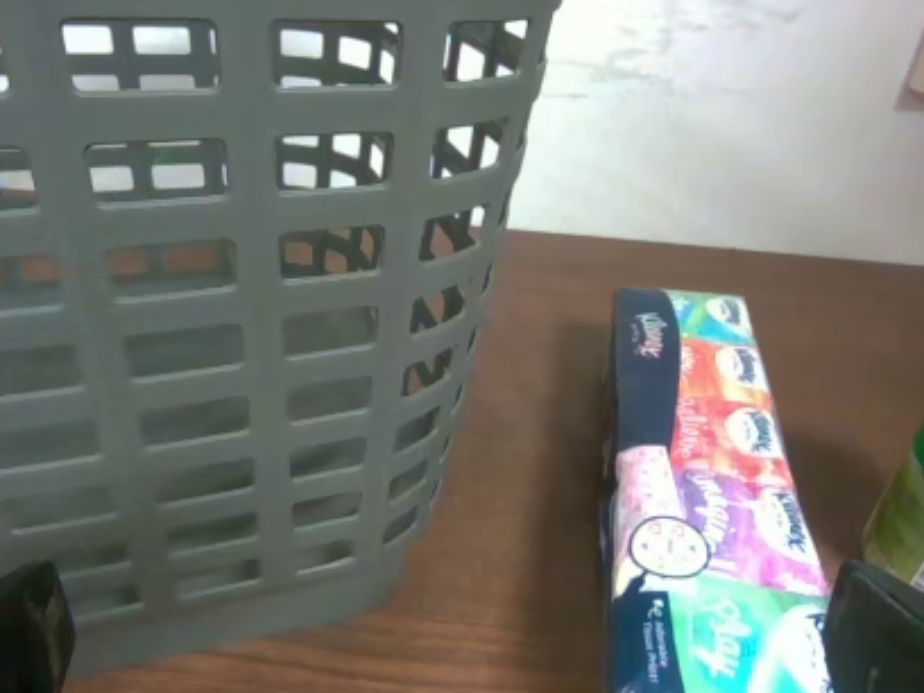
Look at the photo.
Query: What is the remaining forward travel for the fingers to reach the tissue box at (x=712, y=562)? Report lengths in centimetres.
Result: The tissue box at (x=712, y=562) is 11.9 centimetres ahead.
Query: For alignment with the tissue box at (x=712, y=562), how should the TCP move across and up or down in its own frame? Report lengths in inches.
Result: It's 3.4 inches to the right and 4.0 inches down in the gripper's frame.
